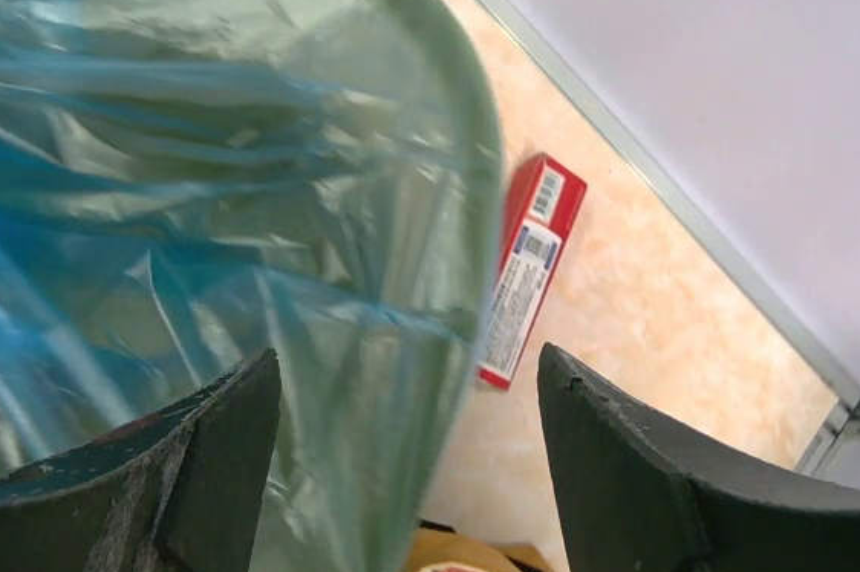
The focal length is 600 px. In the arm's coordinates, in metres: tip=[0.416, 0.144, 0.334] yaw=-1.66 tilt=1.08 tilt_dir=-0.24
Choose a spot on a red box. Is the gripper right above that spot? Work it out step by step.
Red box: at (545, 193)
Where the gripper would land: (301, 379)
Gap right in the image ≈ 0.177 m
Gap up in the image ≈ 0.144 m
Image right, in the arm's axes = (cos(yaw), sin(yaw)) = (cos(-1.66), sin(-1.66)) = (-0.089, -0.996)
Image up, in the arm's axes = (-sin(yaw), cos(yaw)) = (0.996, -0.089)
Move = gap right · image right + gap up · image up = 0.177 · (-0.089, -0.996) + 0.144 · (0.996, -0.089) = (0.128, -0.189) m
Goal = tip + move = (0.416, 0.144) + (0.128, -0.189) = (0.544, -0.045) m
Length of the move = √(0.128² + (-0.189)²) = 0.228 m
Lined up (within 0.02 m)? 0.228 ≥ 0.02, so no
